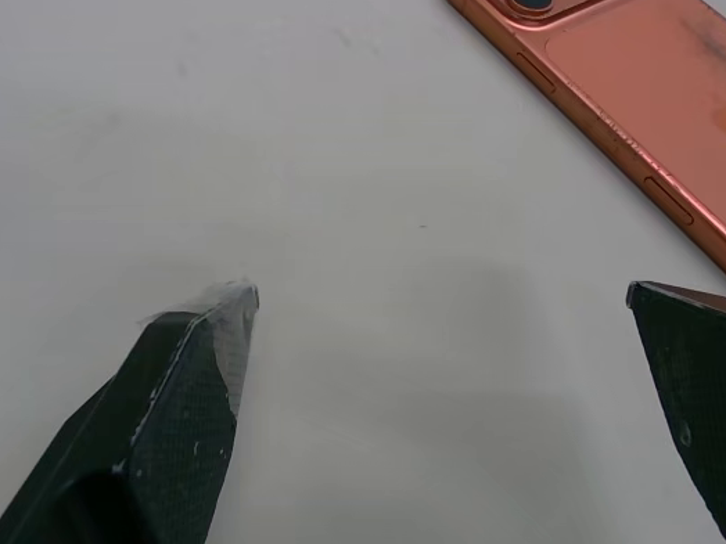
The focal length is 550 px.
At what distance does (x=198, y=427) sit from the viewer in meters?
0.072

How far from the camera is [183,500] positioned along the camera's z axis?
6.7 centimetres

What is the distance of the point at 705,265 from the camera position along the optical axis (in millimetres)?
137

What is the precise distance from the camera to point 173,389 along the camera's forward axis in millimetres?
66

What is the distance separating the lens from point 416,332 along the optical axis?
12.0cm

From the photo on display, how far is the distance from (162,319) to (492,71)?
12.9 cm

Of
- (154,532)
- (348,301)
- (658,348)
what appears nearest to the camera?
(154,532)

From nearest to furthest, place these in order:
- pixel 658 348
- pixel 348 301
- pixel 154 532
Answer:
pixel 154 532, pixel 658 348, pixel 348 301

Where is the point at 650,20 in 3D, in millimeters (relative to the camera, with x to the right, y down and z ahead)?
(90, -79, 164)

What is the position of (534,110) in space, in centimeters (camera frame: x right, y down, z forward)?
(5.1, -4.8, 15.8)

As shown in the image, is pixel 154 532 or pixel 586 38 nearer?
pixel 154 532

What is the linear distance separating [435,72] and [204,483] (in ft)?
0.433

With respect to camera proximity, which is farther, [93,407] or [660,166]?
[660,166]

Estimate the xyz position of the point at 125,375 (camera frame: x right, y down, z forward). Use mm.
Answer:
(-28, 12, 65)

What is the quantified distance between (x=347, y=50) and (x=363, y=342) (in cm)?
9.2

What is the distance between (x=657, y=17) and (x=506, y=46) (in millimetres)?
52

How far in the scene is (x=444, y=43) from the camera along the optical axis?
0.166 metres

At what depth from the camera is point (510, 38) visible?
15.7 cm

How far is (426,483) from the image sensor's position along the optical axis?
0.106 metres

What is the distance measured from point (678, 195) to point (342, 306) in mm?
90

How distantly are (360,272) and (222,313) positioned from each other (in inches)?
1.91

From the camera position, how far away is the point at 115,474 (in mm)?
57
